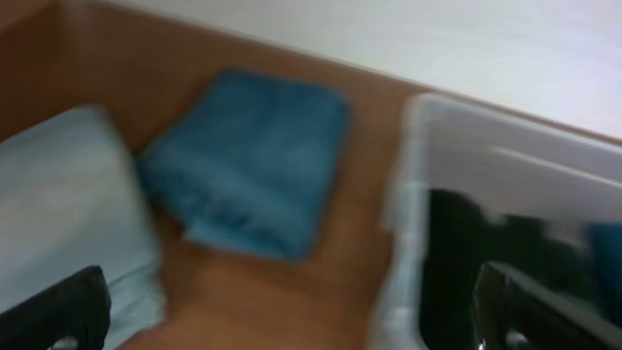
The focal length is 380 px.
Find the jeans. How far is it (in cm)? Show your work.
Position in the image: (248, 162)
Endpoints: (158, 138), (332, 183)
Apparent span = √((332 - 158)² + (183 - 138)²) = 180 px
Real span ≈ 20.6 cm
Distance from the camera = focal length · real span / apparent span = 380 · 20.6 / 180 = 43.5 cm
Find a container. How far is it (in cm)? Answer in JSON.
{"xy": [526, 132], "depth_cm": 38.7}
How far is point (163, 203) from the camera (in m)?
0.40
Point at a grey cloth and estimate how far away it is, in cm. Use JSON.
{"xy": [34, 220], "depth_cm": 32.9}
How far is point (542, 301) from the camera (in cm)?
7.2
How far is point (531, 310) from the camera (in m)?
0.07
